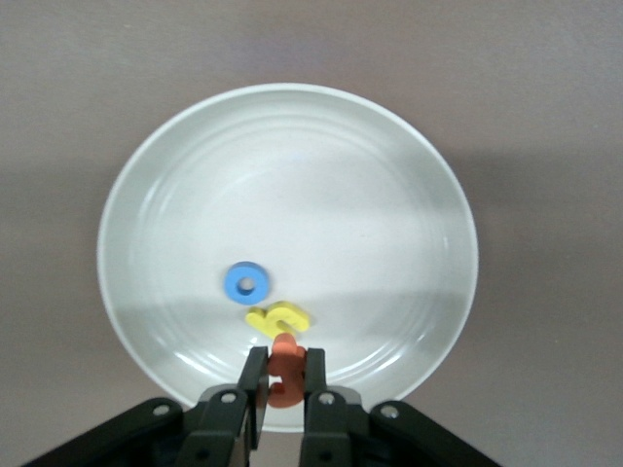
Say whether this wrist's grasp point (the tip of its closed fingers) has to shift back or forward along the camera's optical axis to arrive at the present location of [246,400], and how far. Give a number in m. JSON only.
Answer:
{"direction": "back", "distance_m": 0.045}

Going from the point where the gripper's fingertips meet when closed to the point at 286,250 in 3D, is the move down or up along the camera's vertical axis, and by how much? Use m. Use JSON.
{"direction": "up", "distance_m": 0.051}

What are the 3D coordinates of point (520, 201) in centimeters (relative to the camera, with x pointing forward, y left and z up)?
(21.2, -11.7, 1.9)

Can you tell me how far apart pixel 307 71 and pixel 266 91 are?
3.2 cm

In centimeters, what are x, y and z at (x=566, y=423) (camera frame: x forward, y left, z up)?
(26.1, -17.6, -13.2)

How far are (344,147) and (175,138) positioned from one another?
8.3 centimetres

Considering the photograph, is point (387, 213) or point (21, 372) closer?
point (387, 213)

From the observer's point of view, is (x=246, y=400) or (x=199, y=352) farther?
(x=199, y=352)

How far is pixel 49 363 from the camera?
242 millimetres

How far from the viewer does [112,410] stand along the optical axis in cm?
25.4

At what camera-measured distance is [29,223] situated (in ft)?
0.700

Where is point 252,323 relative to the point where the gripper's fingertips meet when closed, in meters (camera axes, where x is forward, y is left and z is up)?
(0.057, 0.025, 0.008)

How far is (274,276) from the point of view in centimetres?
21.9

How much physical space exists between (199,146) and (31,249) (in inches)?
4.86

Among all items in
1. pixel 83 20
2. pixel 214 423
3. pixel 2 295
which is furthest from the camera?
pixel 2 295

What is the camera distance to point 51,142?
0.656 feet

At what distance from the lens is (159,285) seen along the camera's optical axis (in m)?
0.214

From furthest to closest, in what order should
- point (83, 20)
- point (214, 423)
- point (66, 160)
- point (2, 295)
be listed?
point (2, 295)
point (66, 160)
point (83, 20)
point (214, 423)

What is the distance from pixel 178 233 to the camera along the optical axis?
207 mm

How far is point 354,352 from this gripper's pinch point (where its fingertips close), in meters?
0.081

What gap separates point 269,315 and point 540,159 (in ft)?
0.577

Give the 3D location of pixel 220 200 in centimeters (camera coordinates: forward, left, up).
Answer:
(20.4, 5.1, 1.9)

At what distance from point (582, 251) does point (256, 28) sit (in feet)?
0.728

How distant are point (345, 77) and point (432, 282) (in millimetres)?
121

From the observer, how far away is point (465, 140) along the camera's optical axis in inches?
7.94

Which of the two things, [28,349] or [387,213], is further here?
[28,349]

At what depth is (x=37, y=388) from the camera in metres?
0.248
